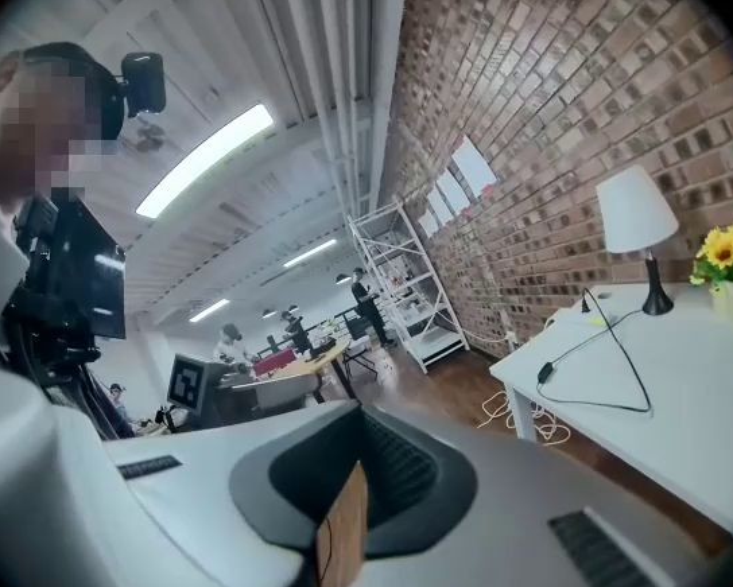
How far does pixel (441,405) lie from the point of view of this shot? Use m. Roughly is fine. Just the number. 1.5
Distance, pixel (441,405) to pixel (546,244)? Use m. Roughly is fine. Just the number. 1.4
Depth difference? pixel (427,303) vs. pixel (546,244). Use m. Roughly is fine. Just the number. 1.5
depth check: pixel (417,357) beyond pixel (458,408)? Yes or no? yes
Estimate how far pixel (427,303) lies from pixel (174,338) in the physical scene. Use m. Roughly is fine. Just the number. 5.4
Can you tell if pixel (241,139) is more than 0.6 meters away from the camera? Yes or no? yes
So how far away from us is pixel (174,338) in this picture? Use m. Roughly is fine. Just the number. 3.6
